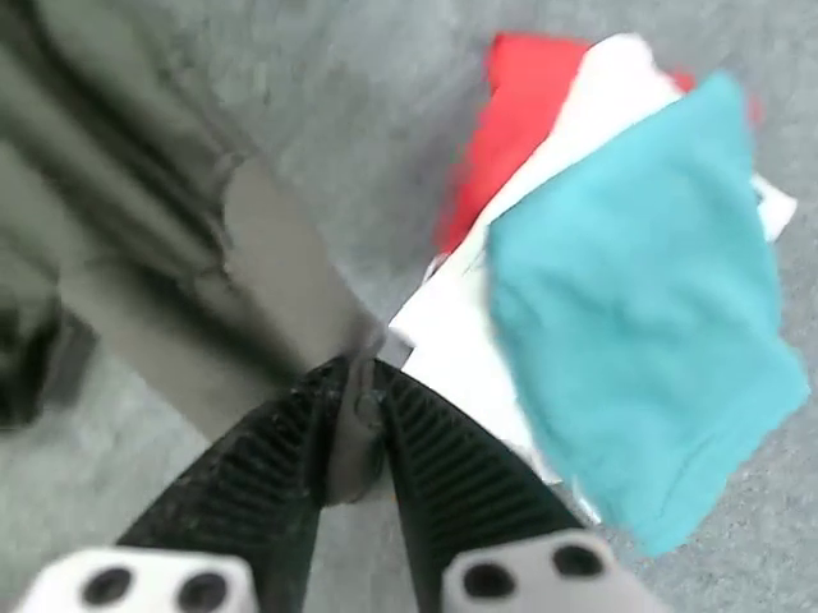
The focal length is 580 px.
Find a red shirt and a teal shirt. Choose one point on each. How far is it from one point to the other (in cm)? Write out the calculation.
Red shirt: pixel (511, 116), depth ≈ 21.5 cm
Teal shirt: pixel (639, 280), depth ≈ 22.6 cm
Offset in the image plane ≈ 7.9 cm
Depth offset = 22.6 - 21.5 = 1.1 cm
Total distance = sqrt(offset in the image plane^2 + depth offset^2) = sqrt(7.9^2 + 1.1^2) = 8.0 cm
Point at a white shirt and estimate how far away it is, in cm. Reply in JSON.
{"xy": [447, 346], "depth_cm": 23.1}
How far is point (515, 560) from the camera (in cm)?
7.6
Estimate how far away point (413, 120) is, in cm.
23.9
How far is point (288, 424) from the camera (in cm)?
11.1
